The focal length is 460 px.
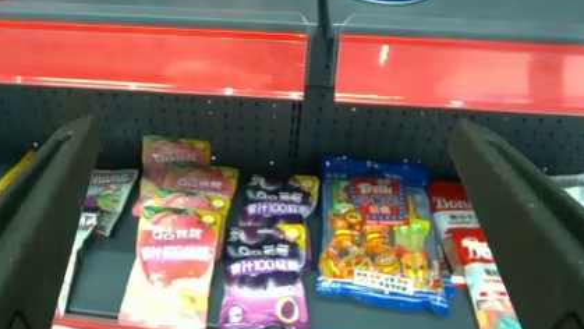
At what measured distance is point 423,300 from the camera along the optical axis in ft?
1.917

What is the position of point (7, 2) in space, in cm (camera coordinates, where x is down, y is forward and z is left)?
(-10.8, 28.1, 18.9)

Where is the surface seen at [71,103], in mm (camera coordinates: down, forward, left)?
(-94, 676, 344)

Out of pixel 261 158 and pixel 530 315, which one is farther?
pixel 261 158

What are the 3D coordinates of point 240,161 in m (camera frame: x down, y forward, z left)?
(-0.005, 0.759, 0.087)

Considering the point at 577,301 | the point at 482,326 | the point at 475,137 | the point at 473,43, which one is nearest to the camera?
the point at 577,301

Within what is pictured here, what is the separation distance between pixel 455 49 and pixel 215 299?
0.444 meters

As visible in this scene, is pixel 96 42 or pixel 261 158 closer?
pixel 96 42

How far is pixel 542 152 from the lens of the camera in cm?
74.4

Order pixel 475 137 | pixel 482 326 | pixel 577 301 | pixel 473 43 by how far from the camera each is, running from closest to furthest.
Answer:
pixel 577 301 < pixel 475 137 < pixel 473 43 < pixel 482 326

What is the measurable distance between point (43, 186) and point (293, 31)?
201mm

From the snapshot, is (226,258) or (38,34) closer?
(38,34)

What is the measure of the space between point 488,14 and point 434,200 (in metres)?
0.468

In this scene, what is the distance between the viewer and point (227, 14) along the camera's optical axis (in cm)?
27.5

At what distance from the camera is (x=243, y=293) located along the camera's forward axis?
584 millimetres

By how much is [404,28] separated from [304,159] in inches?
19.28

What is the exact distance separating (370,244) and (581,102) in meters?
0.383

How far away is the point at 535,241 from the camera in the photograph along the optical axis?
9.9 cm

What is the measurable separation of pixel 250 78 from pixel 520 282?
0.201 m

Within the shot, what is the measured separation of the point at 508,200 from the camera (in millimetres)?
107

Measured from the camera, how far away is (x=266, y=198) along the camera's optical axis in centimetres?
69.4

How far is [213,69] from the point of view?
0.895ft

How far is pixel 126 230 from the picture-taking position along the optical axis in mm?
655
